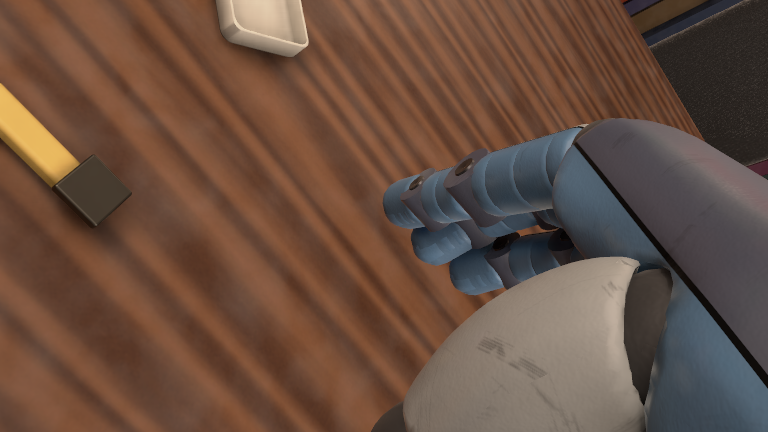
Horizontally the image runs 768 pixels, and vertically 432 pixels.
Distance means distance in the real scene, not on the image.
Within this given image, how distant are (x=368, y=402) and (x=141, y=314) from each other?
206 mm

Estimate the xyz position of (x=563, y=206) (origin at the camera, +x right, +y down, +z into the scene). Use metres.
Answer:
(0.028, -0.001, 0.105)

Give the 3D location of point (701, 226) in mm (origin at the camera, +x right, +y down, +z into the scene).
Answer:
(37, 1, 79)

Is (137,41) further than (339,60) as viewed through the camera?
No

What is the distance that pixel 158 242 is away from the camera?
1.520ft

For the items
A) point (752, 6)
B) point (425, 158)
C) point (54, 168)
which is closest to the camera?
point (54, 168)

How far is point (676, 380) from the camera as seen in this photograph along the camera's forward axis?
6.8 cm

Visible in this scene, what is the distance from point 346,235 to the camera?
59.4cm

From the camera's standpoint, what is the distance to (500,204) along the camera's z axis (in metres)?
0.142

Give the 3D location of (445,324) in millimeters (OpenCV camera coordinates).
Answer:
(60, 106, 653)

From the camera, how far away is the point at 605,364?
75mm

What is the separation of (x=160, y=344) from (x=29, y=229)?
0.355 feet

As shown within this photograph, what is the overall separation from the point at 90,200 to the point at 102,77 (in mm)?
105

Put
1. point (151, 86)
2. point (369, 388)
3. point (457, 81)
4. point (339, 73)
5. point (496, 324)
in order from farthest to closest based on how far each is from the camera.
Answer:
point (457, 81), point (339, 73), point (369, 388), point (151, 86), point (496, 324)

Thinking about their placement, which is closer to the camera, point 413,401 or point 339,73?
point 413,401

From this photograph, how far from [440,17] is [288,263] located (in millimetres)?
427

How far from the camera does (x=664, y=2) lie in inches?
124.84

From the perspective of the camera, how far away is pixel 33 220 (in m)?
0.409

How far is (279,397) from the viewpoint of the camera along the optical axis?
494 millimetres

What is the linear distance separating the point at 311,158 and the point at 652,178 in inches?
20.18

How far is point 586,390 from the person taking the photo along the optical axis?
76 millimetres

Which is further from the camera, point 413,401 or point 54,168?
point 54,168

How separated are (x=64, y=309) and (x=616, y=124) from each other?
1.253 feet
